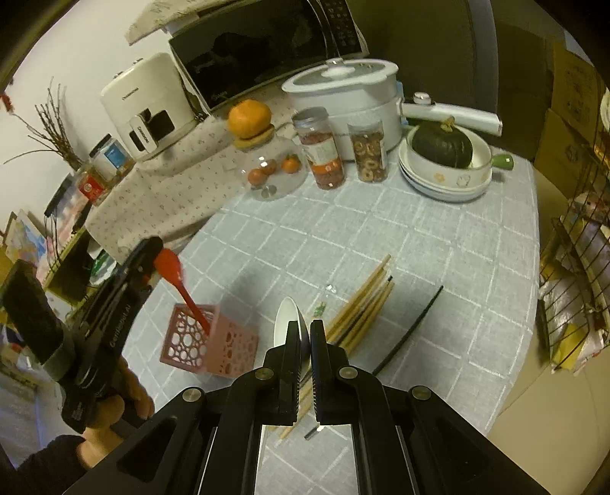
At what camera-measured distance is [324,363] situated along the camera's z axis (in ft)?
0.282

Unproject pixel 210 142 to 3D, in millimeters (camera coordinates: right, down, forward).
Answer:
(-263, -341, 538)

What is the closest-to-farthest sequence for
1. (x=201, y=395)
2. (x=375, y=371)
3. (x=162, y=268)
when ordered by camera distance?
(x=201, y=395) → (x=162, y=268) → (x=375, y=371)

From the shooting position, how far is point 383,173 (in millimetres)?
379

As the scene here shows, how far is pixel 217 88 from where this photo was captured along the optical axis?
0.406 m

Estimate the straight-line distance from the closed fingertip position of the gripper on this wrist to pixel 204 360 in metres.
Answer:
0.138

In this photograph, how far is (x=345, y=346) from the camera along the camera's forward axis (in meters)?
0.262

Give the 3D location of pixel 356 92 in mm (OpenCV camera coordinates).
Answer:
(81, -284, 297)

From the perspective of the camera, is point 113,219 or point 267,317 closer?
point 267,317

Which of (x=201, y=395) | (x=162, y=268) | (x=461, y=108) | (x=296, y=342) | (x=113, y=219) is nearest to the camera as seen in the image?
(x=201, y=395)

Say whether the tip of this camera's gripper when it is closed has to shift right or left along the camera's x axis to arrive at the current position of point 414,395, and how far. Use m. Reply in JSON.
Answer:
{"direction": "right", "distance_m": 0.035}

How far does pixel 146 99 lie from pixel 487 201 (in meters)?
0.789

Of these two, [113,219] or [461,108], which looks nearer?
[461,108]

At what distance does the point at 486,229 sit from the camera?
10.91 inches

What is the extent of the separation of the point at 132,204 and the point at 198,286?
44.4 cm

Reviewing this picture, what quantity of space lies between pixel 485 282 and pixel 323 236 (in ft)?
0.824

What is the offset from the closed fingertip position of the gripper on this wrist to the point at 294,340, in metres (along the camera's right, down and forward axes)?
(-0.007, -0.004, -0.027)

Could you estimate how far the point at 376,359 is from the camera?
249mm

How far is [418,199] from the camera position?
0.343 meters

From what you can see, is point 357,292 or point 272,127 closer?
point 357,292

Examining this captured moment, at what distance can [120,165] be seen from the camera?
1.605ft

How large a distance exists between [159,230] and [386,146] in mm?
684

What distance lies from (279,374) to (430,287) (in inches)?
10.02

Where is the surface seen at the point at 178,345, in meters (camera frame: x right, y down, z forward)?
(-0.155, 0.095, 0.244)

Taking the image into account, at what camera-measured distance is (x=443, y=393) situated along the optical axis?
0.201m

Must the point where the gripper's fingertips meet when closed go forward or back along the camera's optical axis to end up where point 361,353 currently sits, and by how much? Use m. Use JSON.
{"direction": "forward", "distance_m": 0.129}

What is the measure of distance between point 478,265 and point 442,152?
16.6cm
